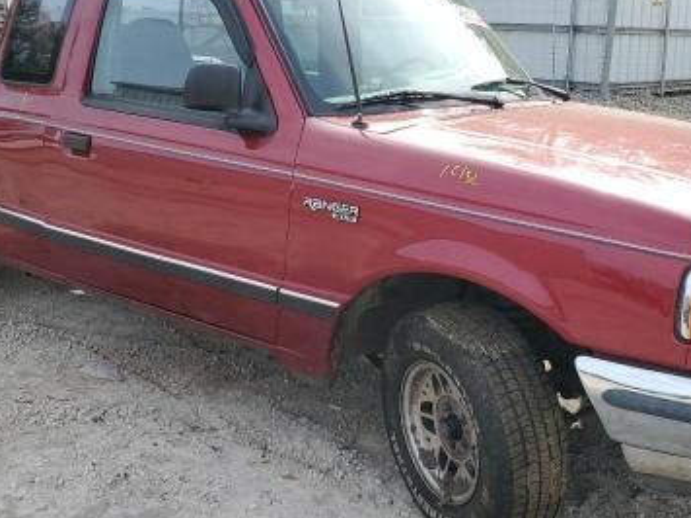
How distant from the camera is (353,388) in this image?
474cm

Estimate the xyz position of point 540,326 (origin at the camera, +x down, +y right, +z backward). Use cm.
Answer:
(22, 64, -337)

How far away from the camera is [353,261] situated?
11.3 feet

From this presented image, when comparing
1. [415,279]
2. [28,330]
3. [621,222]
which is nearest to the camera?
[621,222]

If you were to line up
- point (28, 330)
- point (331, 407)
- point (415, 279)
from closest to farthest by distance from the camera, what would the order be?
point (415, 279), point (331, 407), point (28, 330)

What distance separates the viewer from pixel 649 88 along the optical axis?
18.5 metres

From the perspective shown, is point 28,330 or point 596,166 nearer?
point 596,166

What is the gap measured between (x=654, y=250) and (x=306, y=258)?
1311mm

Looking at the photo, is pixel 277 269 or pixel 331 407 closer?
pixel 277 269

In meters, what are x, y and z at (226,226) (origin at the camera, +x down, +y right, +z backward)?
(-0.12, -0.45, -3.88)

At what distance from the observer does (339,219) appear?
11.4ft

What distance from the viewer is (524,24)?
18.0 m

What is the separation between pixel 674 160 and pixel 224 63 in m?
1.62

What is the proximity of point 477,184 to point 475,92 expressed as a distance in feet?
3.27

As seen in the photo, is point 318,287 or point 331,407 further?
point 331,407

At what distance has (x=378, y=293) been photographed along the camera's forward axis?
350 cm

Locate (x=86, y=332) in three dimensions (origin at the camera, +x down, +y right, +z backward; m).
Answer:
(0.38, -1.36, -5.40)

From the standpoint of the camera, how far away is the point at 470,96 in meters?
3.97

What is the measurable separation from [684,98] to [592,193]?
17473mm

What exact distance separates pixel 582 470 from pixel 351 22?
76.3 inches

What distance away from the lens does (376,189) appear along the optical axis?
11.0 ft

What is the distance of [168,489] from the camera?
377cm

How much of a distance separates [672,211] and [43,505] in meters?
2.37
